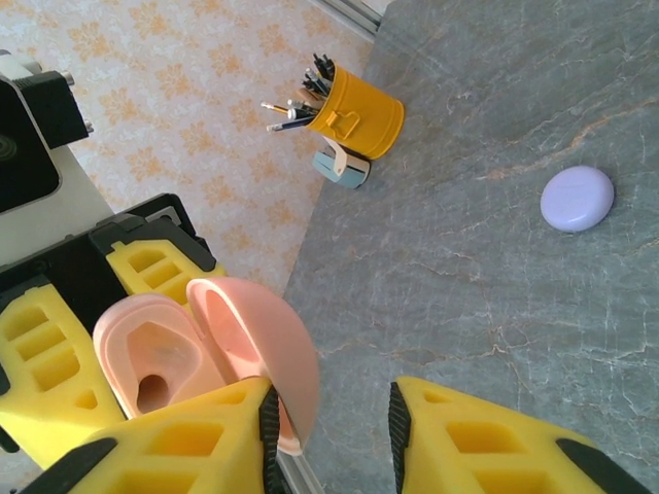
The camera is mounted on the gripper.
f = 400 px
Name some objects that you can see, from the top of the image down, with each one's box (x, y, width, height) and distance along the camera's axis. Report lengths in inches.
yellow metal bucket: [307, 66, 98, 94]; 20.3 in
pen: [287, 107, 30, 13]; 21.0 in
light blue tape dispenser: [313, 138, 58, 51]; 24.1 in

